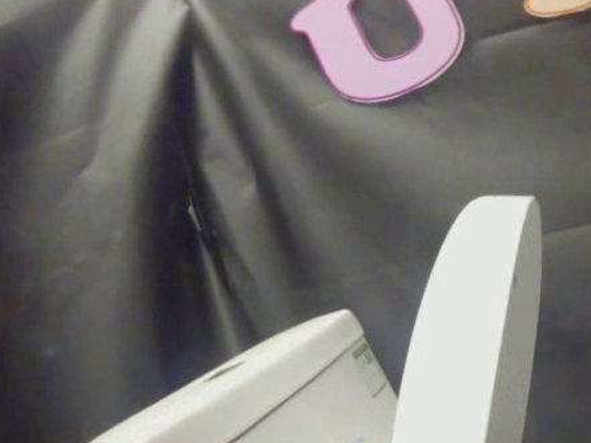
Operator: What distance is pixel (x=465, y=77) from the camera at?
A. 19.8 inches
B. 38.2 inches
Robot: A
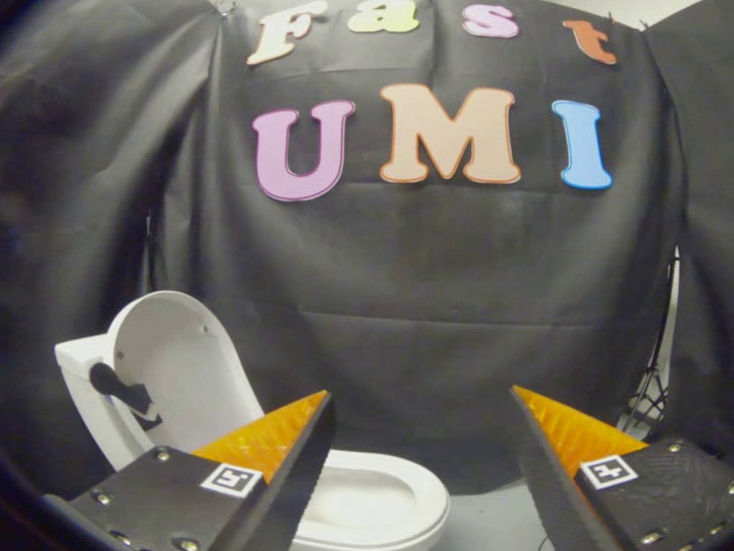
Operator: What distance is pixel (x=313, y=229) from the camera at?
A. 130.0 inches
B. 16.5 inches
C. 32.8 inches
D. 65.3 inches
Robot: C
